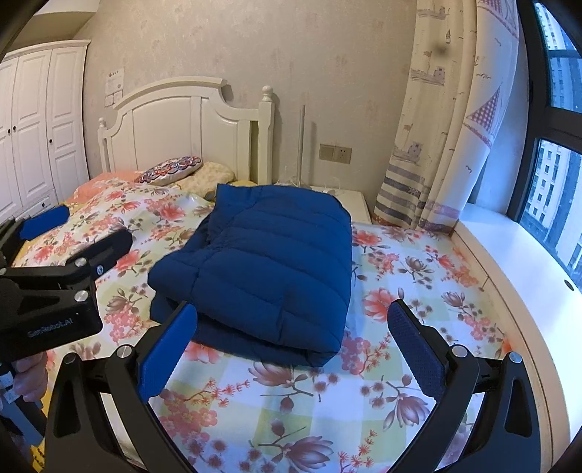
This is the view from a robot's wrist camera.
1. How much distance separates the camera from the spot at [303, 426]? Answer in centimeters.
18.9
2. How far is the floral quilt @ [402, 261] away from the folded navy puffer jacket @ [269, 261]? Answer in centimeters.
33.7
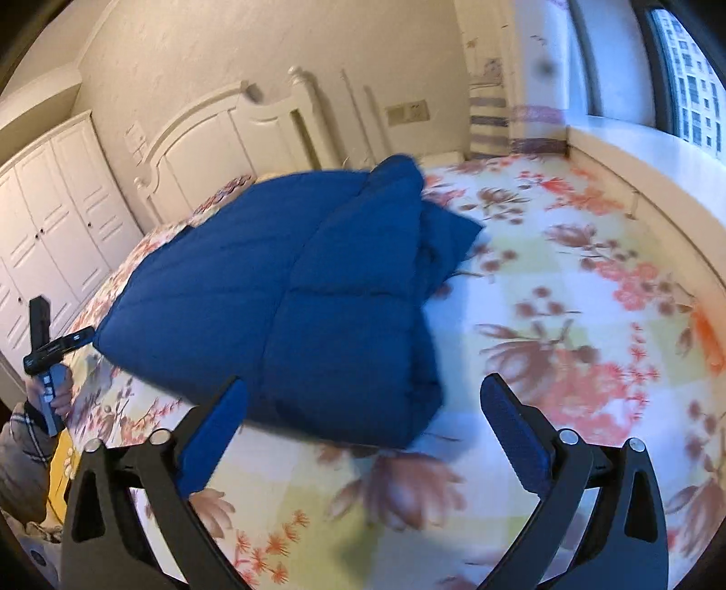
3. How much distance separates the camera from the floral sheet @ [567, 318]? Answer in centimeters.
15.6
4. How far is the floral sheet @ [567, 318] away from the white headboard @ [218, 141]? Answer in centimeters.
159.7
